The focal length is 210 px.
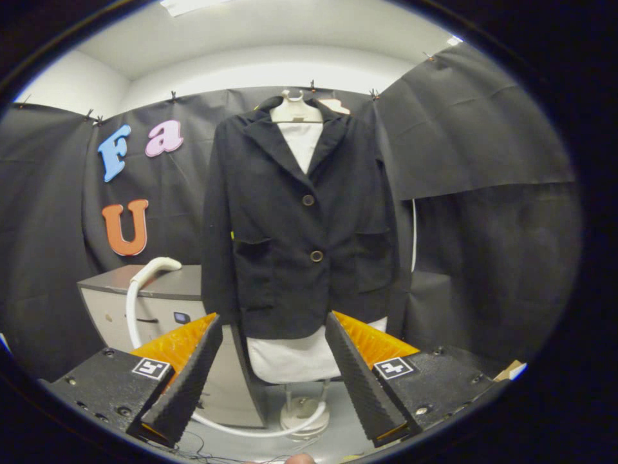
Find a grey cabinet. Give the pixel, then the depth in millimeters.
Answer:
(149, 303), 351 millimeters

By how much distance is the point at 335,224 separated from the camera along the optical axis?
16.31 inches

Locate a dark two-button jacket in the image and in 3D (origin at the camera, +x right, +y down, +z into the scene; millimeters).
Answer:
(303, 226), at (-10, -12, 404)

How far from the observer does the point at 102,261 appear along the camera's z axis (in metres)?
0.673

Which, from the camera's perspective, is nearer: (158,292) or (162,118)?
(158,292)

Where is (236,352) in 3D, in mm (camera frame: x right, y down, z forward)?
(-163, 338, 401)

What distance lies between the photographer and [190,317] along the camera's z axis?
0.373 metres

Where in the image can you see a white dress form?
[292,358]

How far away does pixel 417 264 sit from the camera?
0.973 metres

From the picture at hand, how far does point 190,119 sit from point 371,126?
0.962 meters

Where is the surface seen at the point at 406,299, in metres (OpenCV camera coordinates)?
(0.519, 0.389, 0.936)

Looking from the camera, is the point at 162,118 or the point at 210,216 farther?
the point at 162,118

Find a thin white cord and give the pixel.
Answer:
(414,231)

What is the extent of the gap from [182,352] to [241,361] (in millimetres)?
458

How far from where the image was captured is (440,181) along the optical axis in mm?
698

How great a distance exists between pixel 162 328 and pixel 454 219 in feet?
3.616

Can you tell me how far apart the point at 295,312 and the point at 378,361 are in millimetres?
322

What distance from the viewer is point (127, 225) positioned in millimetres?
731

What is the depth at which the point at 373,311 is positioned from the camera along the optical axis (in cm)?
41.4

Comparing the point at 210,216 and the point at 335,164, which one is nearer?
the point at 210,216

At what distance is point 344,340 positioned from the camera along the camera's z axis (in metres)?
0.109
